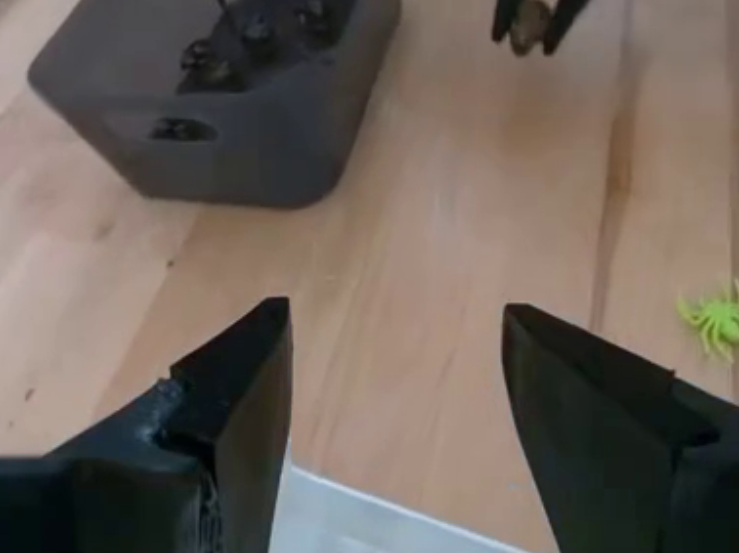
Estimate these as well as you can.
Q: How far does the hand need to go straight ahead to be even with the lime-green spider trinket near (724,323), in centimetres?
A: That'd be 10.1 centimetres.
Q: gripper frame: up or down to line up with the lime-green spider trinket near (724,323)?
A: The gripper should go down.
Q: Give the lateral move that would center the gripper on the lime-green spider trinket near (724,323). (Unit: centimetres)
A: Should be 13.0 centimetres to the right.
